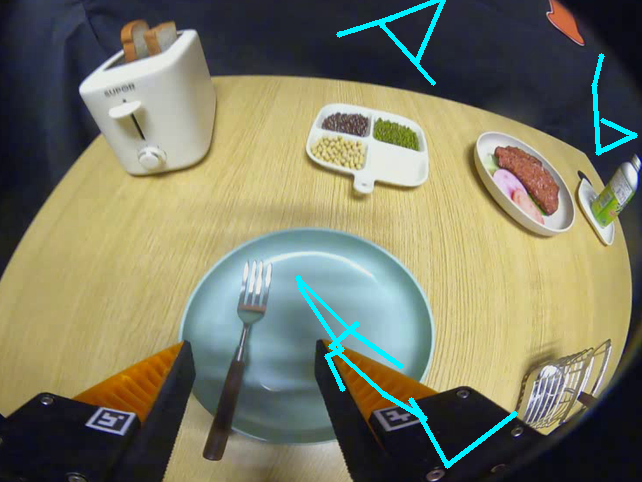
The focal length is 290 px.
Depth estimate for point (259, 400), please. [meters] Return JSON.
{"result_m": 0.20}

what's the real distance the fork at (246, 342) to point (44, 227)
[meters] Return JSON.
{"result_m": 0.35}

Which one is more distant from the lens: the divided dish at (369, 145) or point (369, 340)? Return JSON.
{"result": "divided dish at (369, 145)"}

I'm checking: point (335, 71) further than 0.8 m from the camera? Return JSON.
{"result": false}

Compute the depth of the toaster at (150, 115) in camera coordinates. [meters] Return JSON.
{"result_m": 0.24}

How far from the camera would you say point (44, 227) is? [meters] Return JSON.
{"result_m": 0.26}

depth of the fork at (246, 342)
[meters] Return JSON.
{"result_m": 0.22}

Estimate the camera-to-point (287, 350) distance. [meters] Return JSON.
{"result_m": 0.23}

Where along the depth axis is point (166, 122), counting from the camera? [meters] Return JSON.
{"result_m": 0.26}

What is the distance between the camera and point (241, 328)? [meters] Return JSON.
{"result_m": 0.23}

